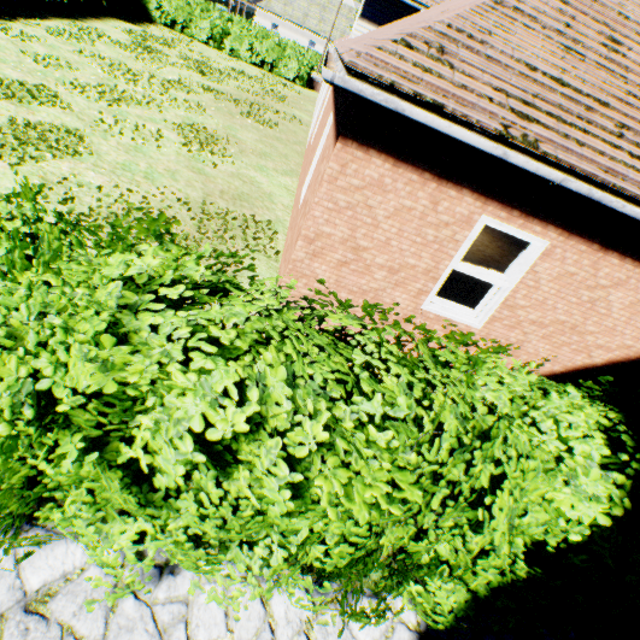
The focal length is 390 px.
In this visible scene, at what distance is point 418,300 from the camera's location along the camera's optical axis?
18.9 ft

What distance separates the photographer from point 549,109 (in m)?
4.40

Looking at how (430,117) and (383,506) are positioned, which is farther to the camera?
(430,117)

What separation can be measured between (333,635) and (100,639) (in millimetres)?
1684

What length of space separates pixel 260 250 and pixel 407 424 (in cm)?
576

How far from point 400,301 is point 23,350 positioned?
483 cm

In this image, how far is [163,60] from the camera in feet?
56.5

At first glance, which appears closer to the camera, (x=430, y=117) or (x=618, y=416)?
(x=618, y=416)

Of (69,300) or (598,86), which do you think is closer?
(69,300)

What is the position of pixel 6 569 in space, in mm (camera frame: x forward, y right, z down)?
(2709, -2146, 1698)

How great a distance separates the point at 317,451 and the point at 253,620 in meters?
1.89

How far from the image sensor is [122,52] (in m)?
15.5

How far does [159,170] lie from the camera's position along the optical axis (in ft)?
27.3

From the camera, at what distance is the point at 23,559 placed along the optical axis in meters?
2.78

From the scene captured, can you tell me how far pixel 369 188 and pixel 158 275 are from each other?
3.21 m

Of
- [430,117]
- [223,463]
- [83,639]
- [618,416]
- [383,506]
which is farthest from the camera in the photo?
[430,117]

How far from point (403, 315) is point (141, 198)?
17.4ft

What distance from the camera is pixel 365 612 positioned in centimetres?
320

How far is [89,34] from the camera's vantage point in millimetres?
15803

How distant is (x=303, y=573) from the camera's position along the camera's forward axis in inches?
127

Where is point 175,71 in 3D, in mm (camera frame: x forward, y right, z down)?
(16429, -6427, -11046)

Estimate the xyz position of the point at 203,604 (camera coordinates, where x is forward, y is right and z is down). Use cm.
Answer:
(301, -88, 212)

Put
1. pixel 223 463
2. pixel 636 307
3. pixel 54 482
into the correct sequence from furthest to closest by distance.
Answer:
1. pixel 636 307
2. pixel 54 482
3. pixel 223 463
